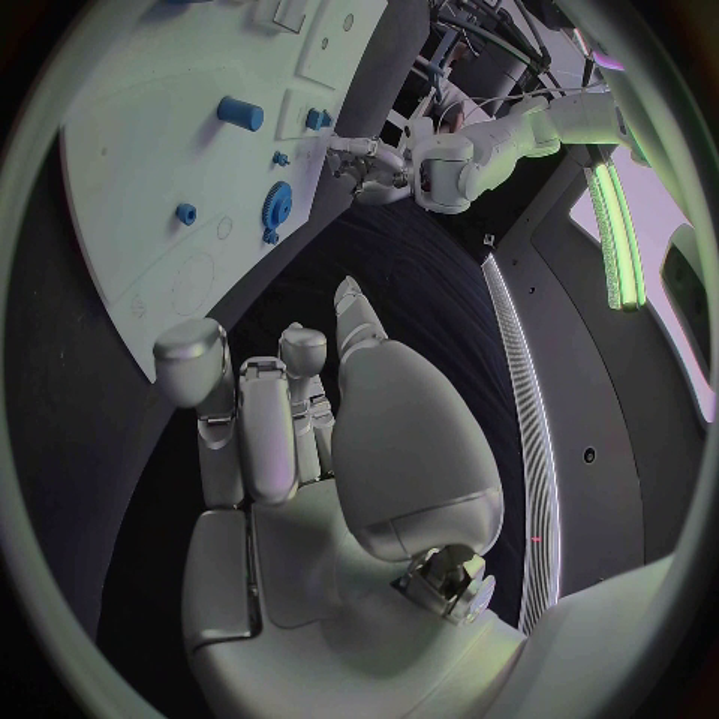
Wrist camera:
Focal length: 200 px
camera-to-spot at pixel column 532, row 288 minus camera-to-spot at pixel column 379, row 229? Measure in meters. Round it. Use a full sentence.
The depth gap between the spot at pixel column 379, row 229 and the farther spot at pixel column 532, row 288 is 0.3 m.
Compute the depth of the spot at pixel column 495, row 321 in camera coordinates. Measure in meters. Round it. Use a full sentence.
The distance between the camera and the spot at pixel column 495, row 321 comes out to 2.0 m.
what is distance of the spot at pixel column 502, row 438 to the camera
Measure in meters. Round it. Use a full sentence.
From the viewpoint of this photo, the spot at pixel column 502, row 438 is 1.1 m away.
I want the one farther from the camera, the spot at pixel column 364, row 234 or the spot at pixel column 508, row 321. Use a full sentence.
Of the spot at pixel column 364, row 234 and the spot at pixel column 508, row 321, the more distant from the viewpoint is the spot at pixel column 508, row 321.
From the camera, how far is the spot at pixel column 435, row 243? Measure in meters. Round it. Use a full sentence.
Along the camera's viewing axis, the spot at pixel column 435, row 243 is 1.9 m out.
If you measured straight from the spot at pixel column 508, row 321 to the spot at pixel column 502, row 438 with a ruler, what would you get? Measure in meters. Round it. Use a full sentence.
Between the spot at pixel column 508, row 321 and the spot at pixel column 502, row 438, the distance is 1.4 m.
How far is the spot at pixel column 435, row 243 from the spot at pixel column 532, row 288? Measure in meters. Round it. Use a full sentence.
The segment joining the spot at pixel column 435, row 243 and the spot at pixel column 532, row 288 has a length of 1.3 m.
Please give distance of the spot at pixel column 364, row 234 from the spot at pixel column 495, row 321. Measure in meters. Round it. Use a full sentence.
The actual distance between the spot at pixel column 364, row 234 and the spot at pixel column 495, row 321 is close to 1.8 m.
